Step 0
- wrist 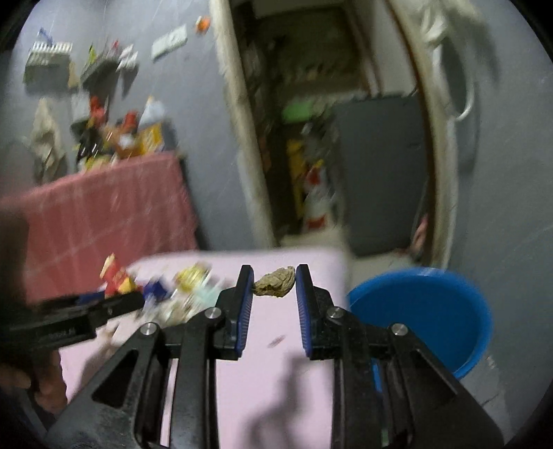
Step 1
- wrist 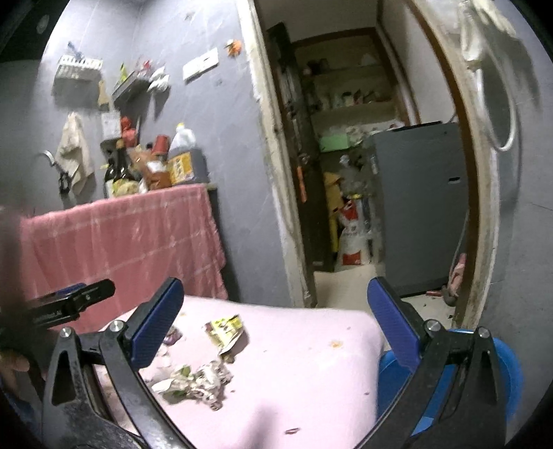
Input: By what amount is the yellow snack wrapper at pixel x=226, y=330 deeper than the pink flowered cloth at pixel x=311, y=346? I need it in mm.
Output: ~39 millimeters
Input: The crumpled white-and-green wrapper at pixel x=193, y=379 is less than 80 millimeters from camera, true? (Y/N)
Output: N
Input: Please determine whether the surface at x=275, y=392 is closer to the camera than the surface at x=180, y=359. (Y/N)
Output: Y
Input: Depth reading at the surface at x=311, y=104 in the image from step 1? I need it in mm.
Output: ~1701 millimeters
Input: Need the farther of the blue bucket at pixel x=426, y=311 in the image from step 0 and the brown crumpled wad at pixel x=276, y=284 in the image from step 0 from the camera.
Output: The blue bucket
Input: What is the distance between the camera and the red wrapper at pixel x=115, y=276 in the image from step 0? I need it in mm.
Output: ~148 millimeters
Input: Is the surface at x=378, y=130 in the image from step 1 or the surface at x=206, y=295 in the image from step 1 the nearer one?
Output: The surface at x=206, y=295 in the image from step 1
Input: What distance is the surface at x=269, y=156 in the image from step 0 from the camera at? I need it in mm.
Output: ~1467 millimeters
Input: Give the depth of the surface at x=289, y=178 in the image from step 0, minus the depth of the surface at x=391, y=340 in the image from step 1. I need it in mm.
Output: 1466 millimeters
